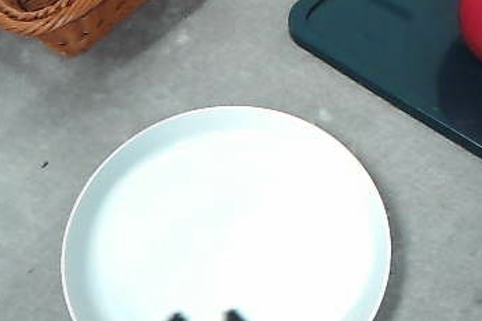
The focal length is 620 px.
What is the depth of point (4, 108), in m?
0.45
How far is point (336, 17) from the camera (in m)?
0.44
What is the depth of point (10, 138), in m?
0.44
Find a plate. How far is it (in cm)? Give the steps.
Position in the image: (226, 208)
Endpoints: (66, 297), (385, 209)
Size in the image = √((385 − 66)² + (297 − 209)²) = 331 px
True size ≈ 18.5 cm
Distance = focal length × true size ÷ size in the image = 620 × 18.5 ÷ 331 = 34.7 cm
